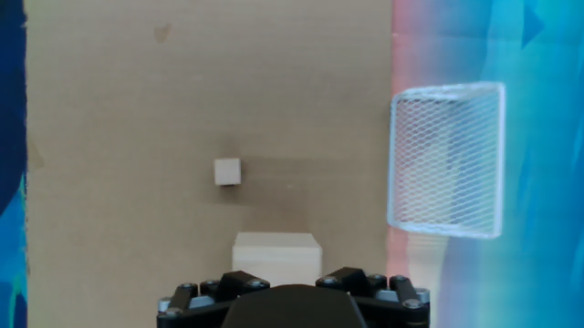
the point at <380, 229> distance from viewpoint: 35.1 centimetres
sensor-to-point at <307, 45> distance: 34.0 centimetres
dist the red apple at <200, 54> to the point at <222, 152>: can't see any red apple
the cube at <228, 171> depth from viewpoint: 32.0 centimetres
